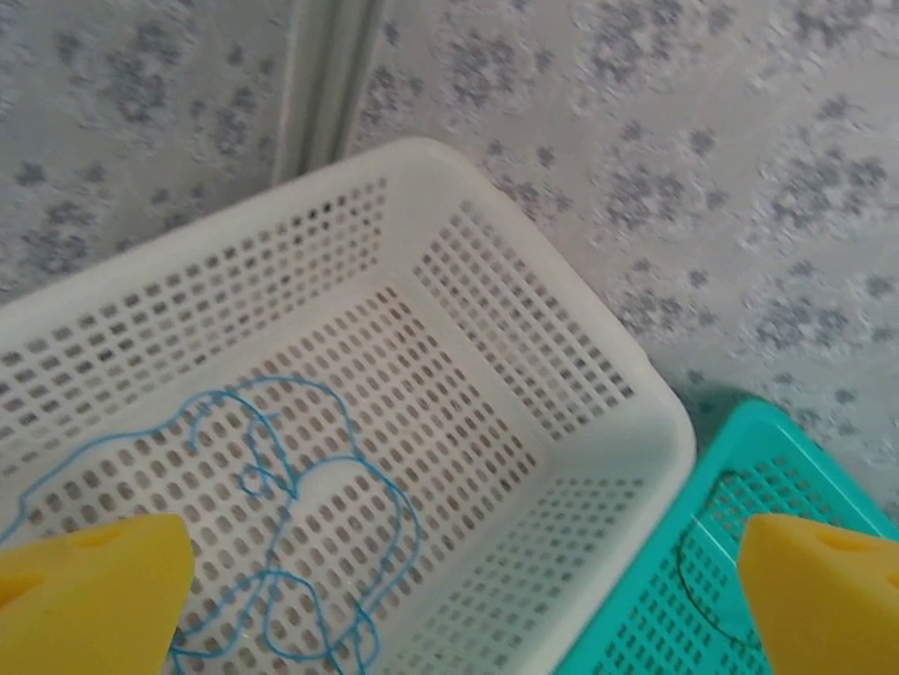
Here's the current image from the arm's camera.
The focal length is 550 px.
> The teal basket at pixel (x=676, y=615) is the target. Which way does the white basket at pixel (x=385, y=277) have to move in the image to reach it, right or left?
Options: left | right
right
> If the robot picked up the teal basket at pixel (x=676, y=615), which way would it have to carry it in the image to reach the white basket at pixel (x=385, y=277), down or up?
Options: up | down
up
